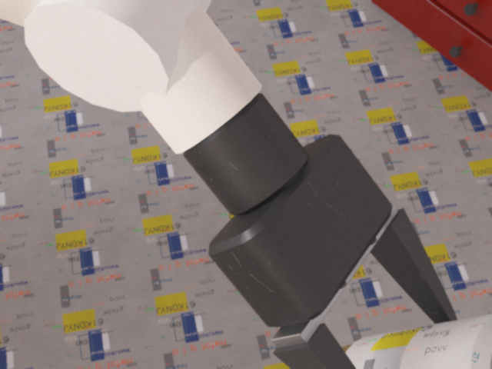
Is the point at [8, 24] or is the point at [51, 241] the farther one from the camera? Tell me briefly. The point at [8, 24].
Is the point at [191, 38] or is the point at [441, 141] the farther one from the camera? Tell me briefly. The point at [441, 141].
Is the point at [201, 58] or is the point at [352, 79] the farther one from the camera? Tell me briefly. The point at [352, 79].
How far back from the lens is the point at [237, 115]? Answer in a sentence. It's roughly 0.36 metres from the lens.
